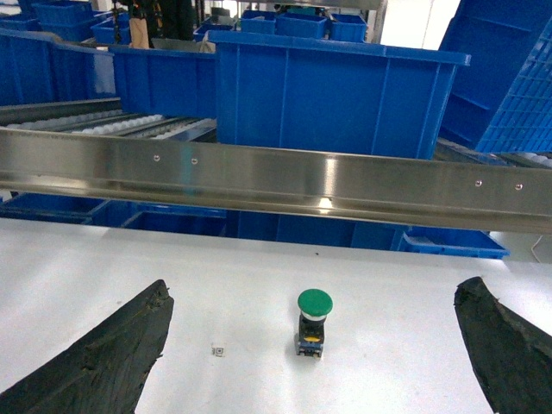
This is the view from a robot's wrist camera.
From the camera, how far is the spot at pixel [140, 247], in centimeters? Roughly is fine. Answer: about 56 cm
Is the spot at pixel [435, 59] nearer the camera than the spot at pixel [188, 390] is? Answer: no
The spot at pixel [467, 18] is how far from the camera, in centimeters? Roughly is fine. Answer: about 67 cm
